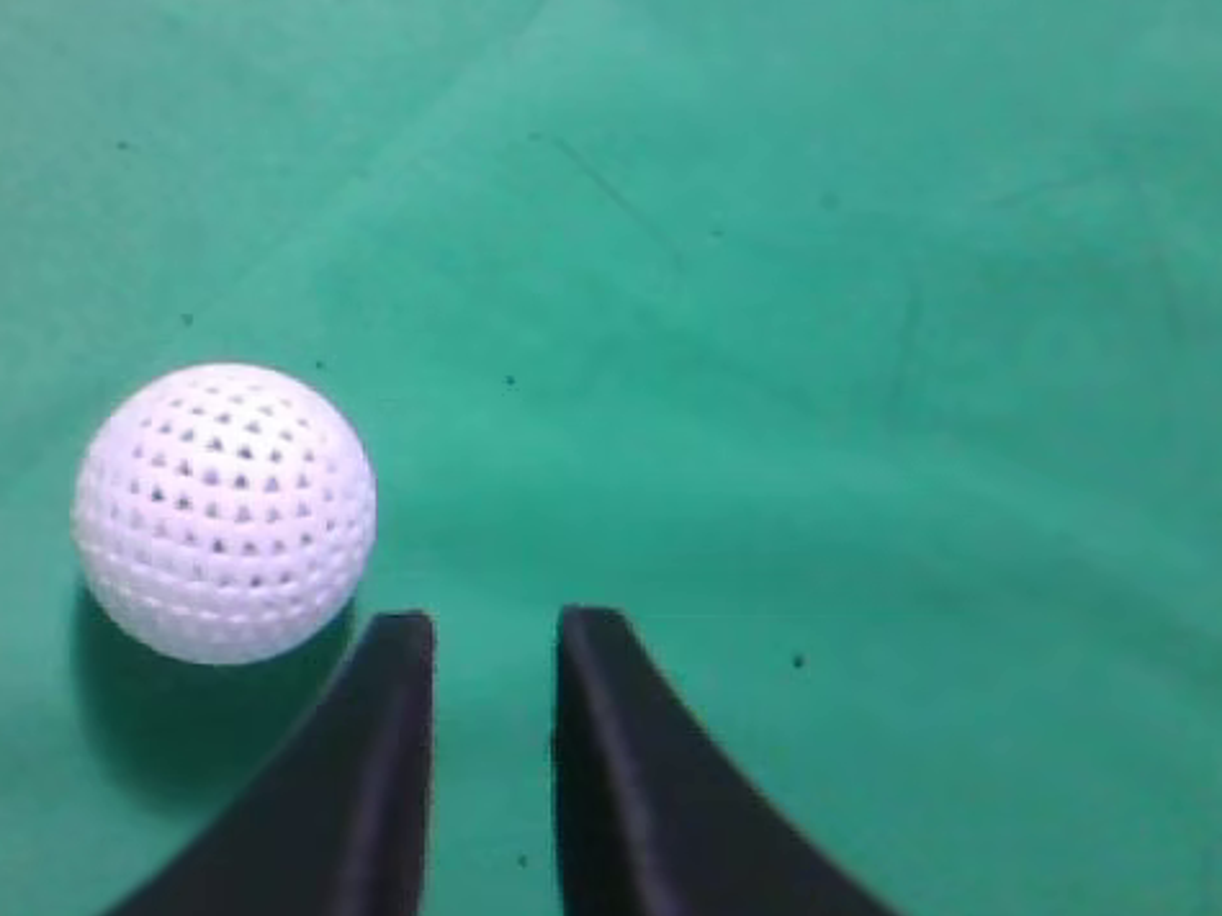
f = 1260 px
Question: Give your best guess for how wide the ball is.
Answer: 3.8 cm

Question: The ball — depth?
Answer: 15.4 cm

